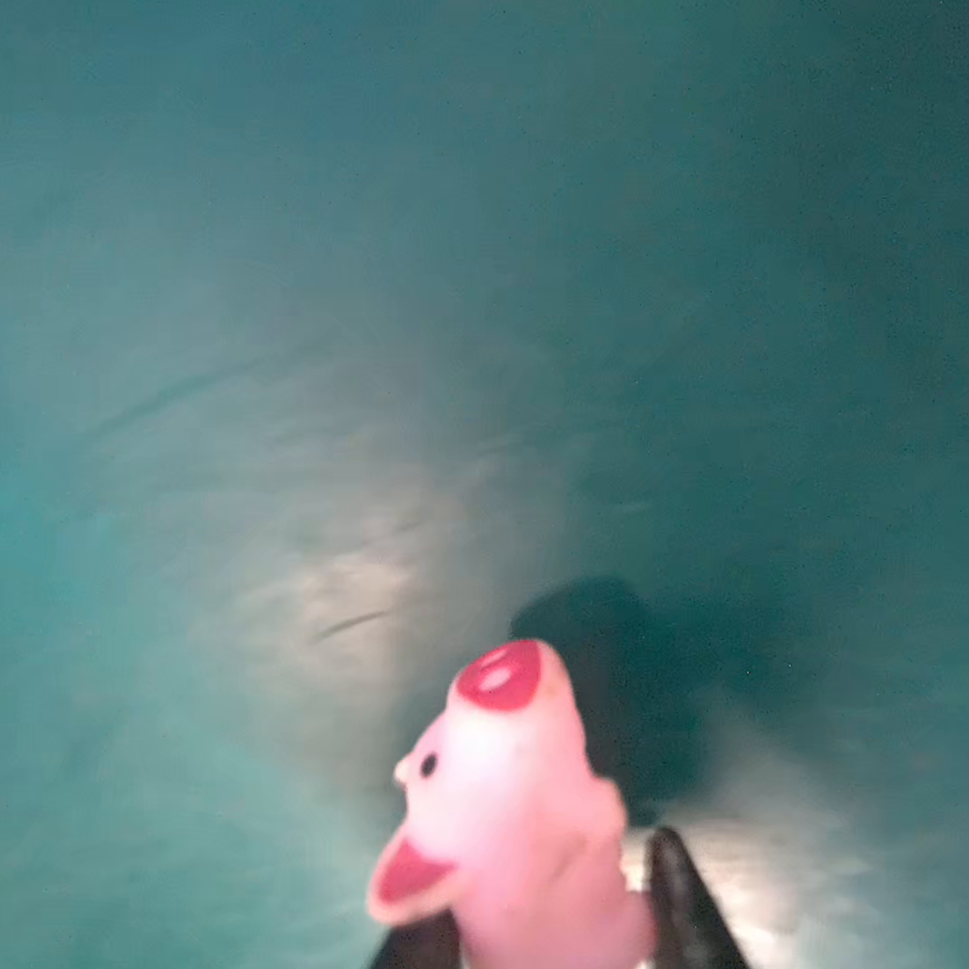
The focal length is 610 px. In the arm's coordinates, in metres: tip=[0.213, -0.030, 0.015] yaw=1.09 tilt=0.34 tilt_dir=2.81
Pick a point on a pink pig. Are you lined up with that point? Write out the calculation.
Pink pig: pixel (502, 850)
Going straight down, the gripper lands at: (554, 846)
Error right in the image ≈ -0.005 m
Error up in the image ≈ 0.014 m
Image right, in the arm's axes = (cos(yaw), sin(yaw)) = (cos(1.09), sin(1.09)) = (0.462, 0.887)
Image up, in the arm's axes = (-sin(yaw), cos(yaw)) = (-0.887, 0.462)
Move = error right · image right + error up · image up = -0.005 · (0.462, 0.887) + 0.014 · (-0.887, 0.462) = (-0.015, 0.002) m
Goal = tip + move = (0.213, -0.030) + (-0.015, 0.002) = (0.198, -0.028) m
Distance to move = √((-0.015)² + 0.002²) = 0.015 m
Lined up (within 0.02 m)? 0.015 < 0.02, so yes
